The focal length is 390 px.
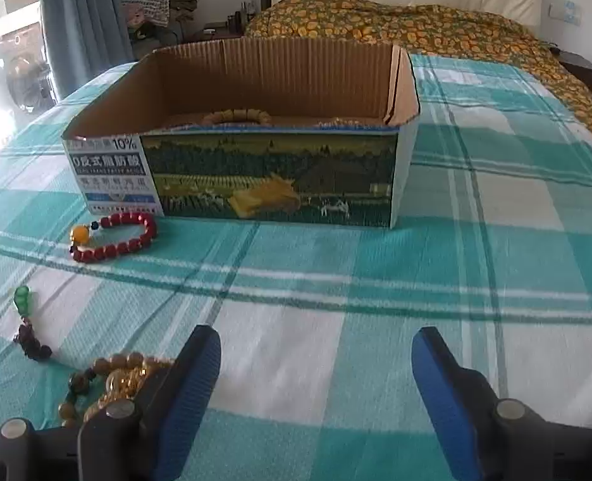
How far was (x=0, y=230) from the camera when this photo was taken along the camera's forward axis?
31.9 cm

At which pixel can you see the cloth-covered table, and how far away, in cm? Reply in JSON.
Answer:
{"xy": [480, 295], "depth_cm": 23.4}

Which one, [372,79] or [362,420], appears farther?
[372,79]

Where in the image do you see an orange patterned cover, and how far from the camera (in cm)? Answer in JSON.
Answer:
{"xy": [448, 25], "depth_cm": 174.6}

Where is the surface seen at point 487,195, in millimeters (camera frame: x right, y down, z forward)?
(169, -39, 313)

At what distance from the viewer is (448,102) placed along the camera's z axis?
469mm

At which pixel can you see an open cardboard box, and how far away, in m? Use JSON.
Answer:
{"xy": [246, 171], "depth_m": 0.269}

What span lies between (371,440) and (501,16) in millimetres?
2429

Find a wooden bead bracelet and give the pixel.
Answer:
(236, 118)

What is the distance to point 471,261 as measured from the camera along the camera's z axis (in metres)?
0.258

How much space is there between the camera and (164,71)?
0.419 metres

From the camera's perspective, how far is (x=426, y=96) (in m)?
0.485

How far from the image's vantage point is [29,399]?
18.8 cm

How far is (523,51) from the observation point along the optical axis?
1.626 m

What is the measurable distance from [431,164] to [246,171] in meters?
0.186

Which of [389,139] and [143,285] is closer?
[389,139]

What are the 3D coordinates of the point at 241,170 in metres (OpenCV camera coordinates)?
(-0.038, -0.049, 0.270)

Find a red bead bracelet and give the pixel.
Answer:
[112, 237]

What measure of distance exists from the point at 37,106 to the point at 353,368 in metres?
2.640

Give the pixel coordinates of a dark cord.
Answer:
[28, 318]

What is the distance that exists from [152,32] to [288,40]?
2.090 metres

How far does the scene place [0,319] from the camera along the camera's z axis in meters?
0.235

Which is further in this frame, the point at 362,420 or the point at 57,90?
the point at 57,90
